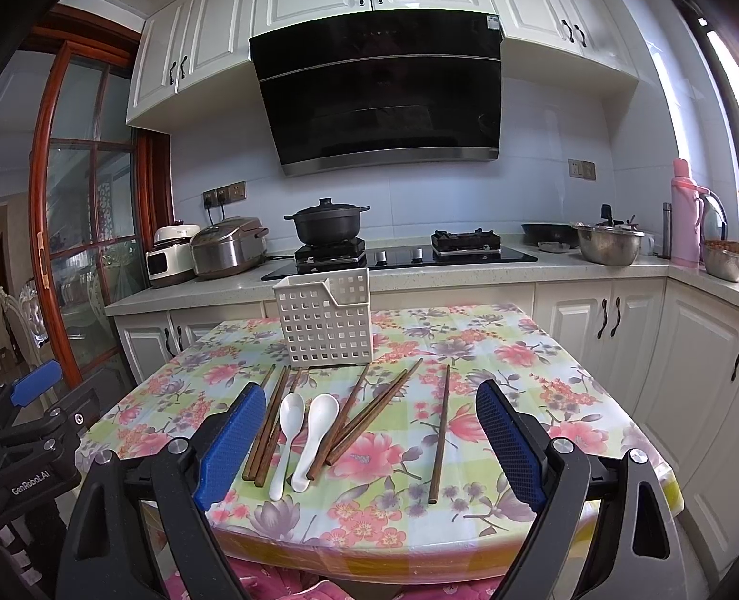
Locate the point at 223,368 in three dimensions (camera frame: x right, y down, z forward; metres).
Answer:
(-0.281, 0.131, 0.503)

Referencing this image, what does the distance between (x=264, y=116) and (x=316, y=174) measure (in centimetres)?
42.3

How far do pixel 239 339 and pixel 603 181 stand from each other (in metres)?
1.72

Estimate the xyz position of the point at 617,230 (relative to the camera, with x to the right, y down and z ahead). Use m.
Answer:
(0.694, -0.202, 0.587)

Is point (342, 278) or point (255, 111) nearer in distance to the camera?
point (342, 278)

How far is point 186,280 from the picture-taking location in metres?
1.08

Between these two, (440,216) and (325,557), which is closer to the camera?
(325,557)

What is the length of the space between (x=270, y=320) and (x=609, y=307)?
3.335 ft

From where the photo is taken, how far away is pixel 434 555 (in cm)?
16.4

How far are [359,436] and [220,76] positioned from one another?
1.27 metres

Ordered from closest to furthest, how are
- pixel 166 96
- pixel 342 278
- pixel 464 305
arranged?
pixel 342 278 → pixel 464 305 → pixel 166 96

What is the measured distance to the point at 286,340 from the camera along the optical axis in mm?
467

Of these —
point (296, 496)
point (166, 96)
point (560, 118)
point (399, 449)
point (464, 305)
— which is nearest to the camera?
point (296, 496)

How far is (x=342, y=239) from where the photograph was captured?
3.124 ft

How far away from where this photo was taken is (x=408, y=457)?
0.27 metres

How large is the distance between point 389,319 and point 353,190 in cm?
76.8

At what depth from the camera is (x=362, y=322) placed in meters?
0.46

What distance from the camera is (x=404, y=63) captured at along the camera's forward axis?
788mm

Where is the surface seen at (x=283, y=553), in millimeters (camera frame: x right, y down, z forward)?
(-76, 221, 177)

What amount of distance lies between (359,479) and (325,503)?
4.3cm

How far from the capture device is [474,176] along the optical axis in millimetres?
1157

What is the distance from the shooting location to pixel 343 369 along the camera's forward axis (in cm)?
47.5

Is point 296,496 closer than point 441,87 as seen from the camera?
Yes
